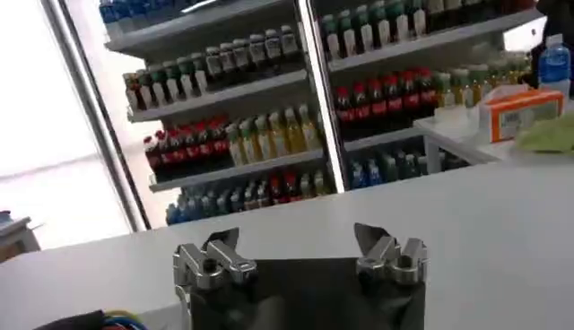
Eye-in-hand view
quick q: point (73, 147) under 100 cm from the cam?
No.
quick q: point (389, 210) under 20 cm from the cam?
No.
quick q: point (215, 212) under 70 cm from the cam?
No.
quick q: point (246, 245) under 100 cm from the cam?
Yes.
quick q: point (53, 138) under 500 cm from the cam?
Yes.
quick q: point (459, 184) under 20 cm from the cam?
No.
